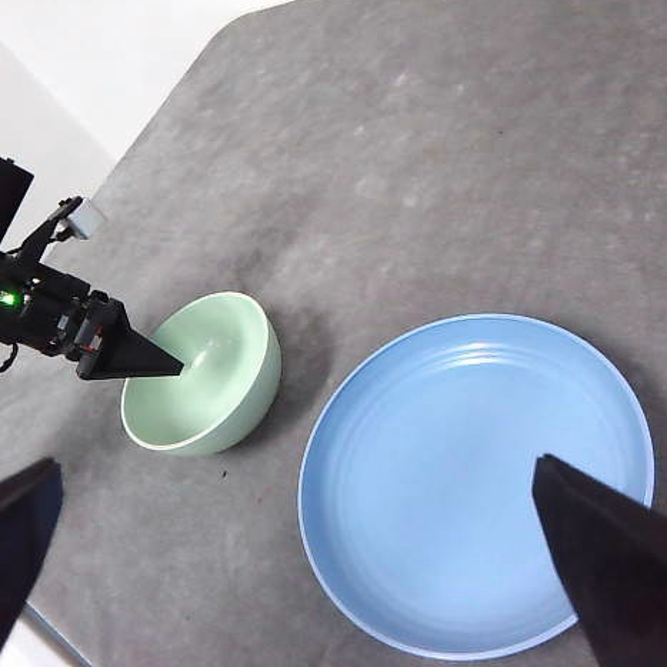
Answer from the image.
For the blue plate seen at [423, 539], what's the left/right correction for the gripper? Measure in millimetres. Count right as positive.
+71

Is the gripper currently to the right of the green bowl seen at [202, 410], so that it must move left?
yes

The blue plate seen at [423, 539]: how far above or below the gripper axis, as the wrist camera sees it? Measure in millimetres. Positive means down.
+174

Can you tell how far the blue plate seen at [423, 539] is from the camera? Measure in millimetres.
364

Is the green bowl seen at [202, 410] still farther away than 150 millimetres along the line the tool tip is pointing?
yes

